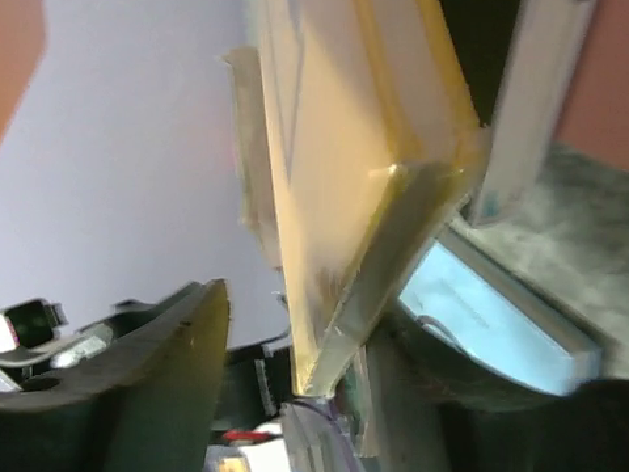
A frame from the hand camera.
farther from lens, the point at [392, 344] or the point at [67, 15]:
the point at [67, 15]
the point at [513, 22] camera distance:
11.3 cm
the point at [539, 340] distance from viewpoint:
19.3 cm
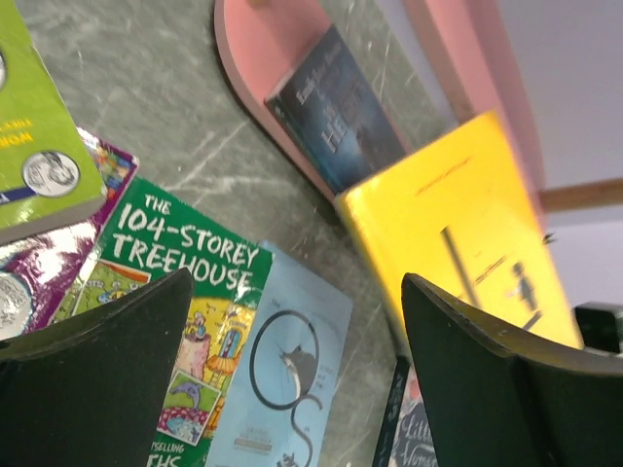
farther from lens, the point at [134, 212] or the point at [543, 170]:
the point at [543, 170]
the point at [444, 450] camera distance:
10.3 cm
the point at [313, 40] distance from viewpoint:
42.2 cm
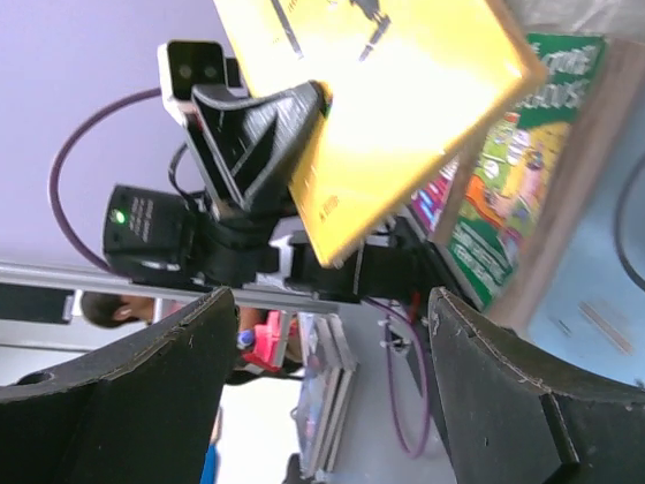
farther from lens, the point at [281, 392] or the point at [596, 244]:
the point at [281, 392]
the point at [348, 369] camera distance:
68.0 cm
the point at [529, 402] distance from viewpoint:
6.4 cm
